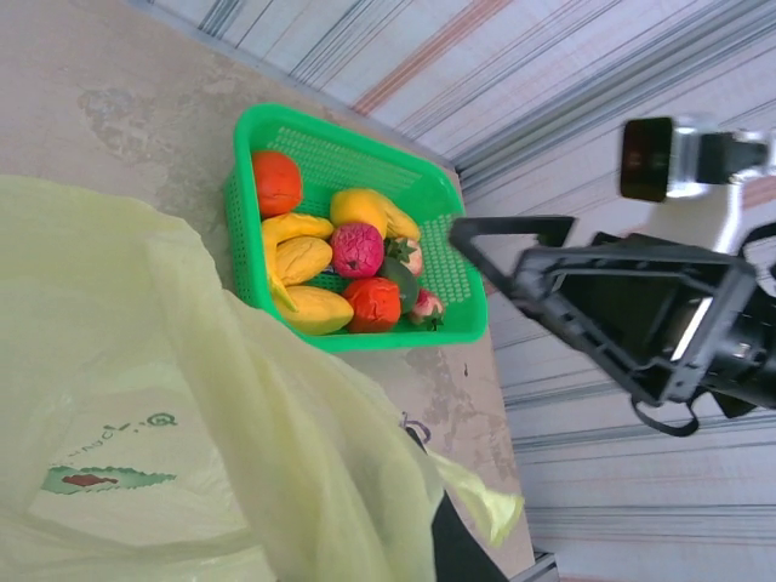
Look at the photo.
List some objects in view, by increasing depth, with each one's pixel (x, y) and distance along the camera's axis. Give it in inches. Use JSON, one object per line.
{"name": "yellow mango", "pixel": [319, 311], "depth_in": 19.6}
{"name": "red tomato", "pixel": [278, 178], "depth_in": 19.8}
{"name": "yellow mango", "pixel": [277, 229], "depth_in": 19.9}
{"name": "yellow mango", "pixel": [300, 260], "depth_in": 20.3}
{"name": "red tomato", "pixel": [376, 304], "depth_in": 22.0}
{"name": "pink round fruit", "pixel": [358, 250], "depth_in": 22.4}
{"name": "green plastic basket", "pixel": [330, 158], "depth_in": 22.8}
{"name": "yellow mango", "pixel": [353, 205], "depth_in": 24.0}
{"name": "green avocado", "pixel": [393, 269], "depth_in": 24.2}
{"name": "pink round fruit", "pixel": [428, 311], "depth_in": 25.7}
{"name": "yellow mango", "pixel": [399, 224], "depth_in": 26.2}

